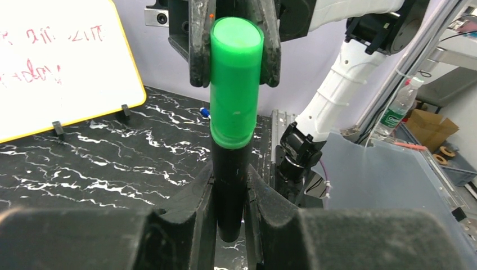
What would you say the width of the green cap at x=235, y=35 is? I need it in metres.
0.015 m
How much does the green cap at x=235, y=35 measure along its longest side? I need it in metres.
0.042 m
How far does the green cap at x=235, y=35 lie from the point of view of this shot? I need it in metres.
0.067 m
